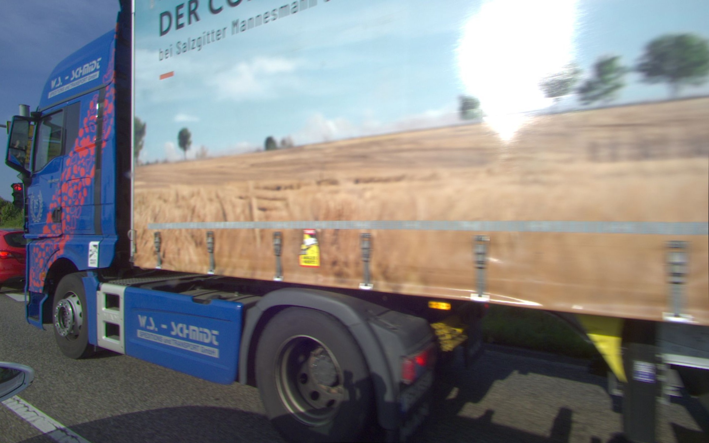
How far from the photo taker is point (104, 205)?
3834 millimetres

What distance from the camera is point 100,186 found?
3835 mm

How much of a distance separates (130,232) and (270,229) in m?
2.46

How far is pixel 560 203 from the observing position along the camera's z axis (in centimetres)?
213

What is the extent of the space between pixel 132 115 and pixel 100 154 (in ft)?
2.53

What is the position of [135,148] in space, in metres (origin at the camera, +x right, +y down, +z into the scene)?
(-2.05, -0.72, 3.39)

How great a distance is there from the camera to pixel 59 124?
4628 millimetres

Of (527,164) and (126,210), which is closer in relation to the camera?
(527,164)

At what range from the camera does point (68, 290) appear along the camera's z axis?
4.31m

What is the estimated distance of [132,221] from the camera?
3389mm

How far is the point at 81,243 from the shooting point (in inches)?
158

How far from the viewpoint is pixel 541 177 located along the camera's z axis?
2.06 meters

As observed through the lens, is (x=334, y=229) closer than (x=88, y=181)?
Yes

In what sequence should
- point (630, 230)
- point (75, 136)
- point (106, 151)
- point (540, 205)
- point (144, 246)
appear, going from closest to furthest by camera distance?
point (630, 230) < point (540, 205) < point (144, 246) < point (106, 151) < point (75, 136)

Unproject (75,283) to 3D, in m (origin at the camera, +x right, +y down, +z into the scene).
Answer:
(-3.29, 0.62, 4.27)

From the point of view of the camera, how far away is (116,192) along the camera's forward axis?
12.3ft

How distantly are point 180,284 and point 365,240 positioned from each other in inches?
85.8

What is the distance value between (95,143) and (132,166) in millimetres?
993

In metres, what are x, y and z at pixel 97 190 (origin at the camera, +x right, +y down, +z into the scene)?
(-2.79, -0.40, 3.93)

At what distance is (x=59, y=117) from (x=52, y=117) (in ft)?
0.48

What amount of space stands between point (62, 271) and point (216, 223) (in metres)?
3.44

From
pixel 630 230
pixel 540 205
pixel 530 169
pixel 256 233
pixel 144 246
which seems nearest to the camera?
pixel 630 230

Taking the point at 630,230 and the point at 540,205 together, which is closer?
the point at 630,230
